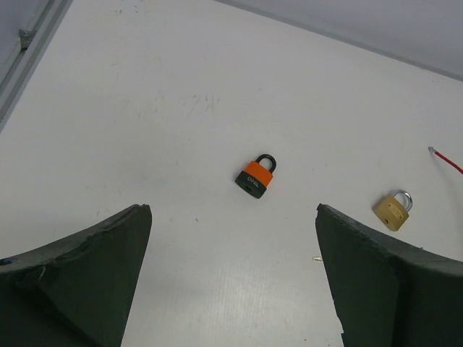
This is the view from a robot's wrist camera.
### Suppose the brass padlock @ (393, 213) stays put and the orange padlock @ (255, 180) gets nudged toward it. Seen from the camera, does the orange padlock @ (255, 180) slide right or left?
right

### To avoid crossing, the arm entering from the image's left edge should take which object, the orange padlock @ (255, 180) or the brass padlock @ (393, 213)?
the orange padlock

